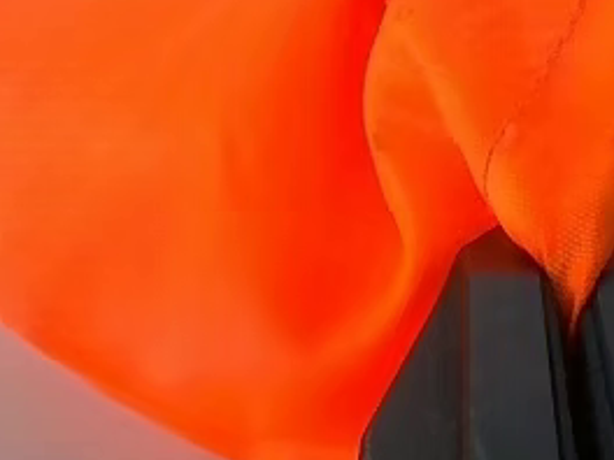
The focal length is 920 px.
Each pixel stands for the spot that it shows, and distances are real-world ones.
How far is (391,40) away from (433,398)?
2.14 inches

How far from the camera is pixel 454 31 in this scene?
10.4 centimetres

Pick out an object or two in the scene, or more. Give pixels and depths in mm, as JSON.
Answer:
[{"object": "fabric", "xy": [410, 59], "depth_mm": 107}]

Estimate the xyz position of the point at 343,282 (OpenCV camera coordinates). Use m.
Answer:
(0.005, 0.007, 0.117)

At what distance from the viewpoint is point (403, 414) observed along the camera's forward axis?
0.229 feet

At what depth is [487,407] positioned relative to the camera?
0.222ft

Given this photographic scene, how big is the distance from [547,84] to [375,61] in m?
0.027

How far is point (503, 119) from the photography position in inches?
3.68

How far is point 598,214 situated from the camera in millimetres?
82

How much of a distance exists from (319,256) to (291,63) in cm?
2.9

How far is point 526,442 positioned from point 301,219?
64 mm

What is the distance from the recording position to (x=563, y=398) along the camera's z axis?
7.0 cm

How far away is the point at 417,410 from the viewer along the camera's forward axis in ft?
0.229

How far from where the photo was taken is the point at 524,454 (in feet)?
0.212

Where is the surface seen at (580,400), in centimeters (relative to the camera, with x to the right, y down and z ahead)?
(2.2, 1.4, 7.2)
